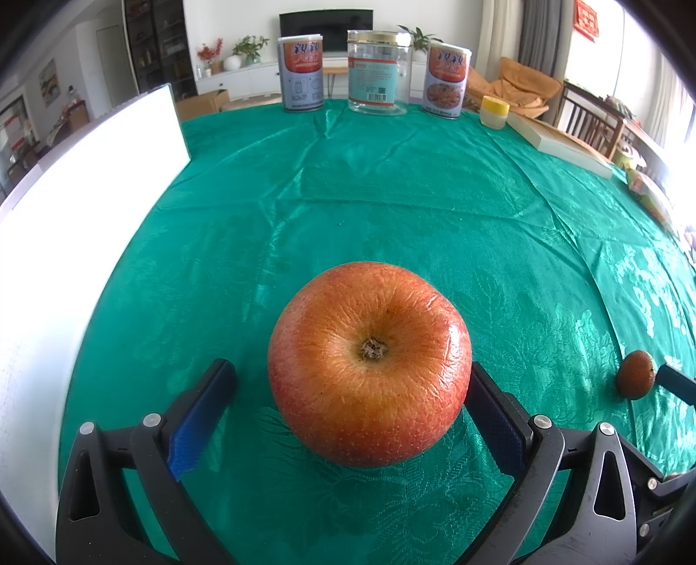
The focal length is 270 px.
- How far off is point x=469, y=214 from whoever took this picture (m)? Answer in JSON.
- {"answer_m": 0.182}
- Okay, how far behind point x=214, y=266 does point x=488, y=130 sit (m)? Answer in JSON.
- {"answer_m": 0.167}
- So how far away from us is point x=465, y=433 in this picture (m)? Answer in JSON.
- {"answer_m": 0.096}
